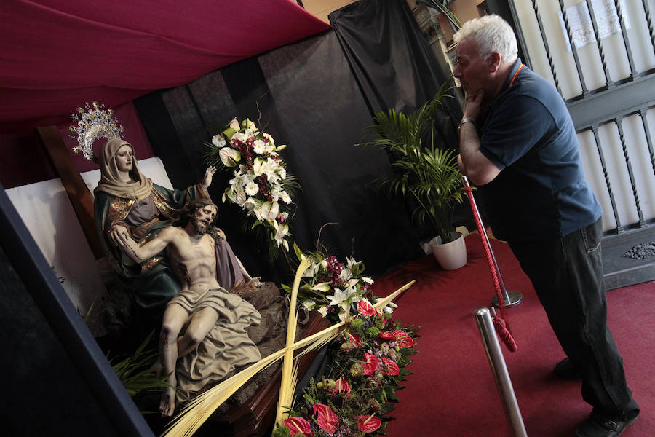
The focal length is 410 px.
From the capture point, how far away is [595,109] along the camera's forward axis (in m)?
2.79

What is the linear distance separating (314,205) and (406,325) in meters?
1.74

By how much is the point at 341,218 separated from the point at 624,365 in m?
2.97

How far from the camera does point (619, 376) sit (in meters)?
1.74

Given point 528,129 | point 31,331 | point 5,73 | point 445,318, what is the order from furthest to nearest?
point 445,318 > point 5,73 > point 528,129 > point 31,331

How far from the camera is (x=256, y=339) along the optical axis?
2617 millimetres

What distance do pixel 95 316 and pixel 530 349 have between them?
2902mm

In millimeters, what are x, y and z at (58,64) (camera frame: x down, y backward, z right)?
(-903, -2426, -1577)

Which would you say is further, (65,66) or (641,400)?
(65,66)

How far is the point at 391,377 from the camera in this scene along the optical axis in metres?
2.47

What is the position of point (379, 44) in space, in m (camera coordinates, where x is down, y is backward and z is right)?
(-1.94, -4.63, 0.58)

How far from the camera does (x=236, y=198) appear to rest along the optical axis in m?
3.80

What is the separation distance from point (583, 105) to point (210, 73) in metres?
3.37

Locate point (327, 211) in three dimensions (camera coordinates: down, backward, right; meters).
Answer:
(-0.08, -4.59, 0.00)

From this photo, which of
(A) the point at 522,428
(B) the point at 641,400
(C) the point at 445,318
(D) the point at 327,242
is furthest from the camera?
(D) the point at 327,242

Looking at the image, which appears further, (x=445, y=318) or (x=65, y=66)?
(x=445, y=318)

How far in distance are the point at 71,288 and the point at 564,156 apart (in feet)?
10.1

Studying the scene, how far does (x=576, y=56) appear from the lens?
2.77 metres

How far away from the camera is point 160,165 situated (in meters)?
4.24

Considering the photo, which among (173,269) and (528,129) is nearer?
(528,129)

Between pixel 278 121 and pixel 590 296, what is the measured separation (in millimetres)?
3449

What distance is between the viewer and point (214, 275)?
9.21ft

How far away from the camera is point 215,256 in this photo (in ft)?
9.30
